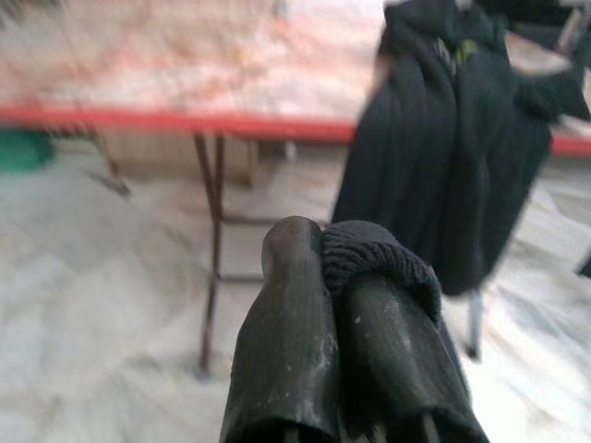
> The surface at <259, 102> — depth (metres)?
0.374 m.
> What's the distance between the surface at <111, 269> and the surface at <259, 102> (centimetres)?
83.4 cm.
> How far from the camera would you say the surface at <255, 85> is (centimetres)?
40.6 cm.
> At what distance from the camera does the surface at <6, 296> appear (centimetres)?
91.2 cm.
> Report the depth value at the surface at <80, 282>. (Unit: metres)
0.967 m.
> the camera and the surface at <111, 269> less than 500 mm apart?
No.
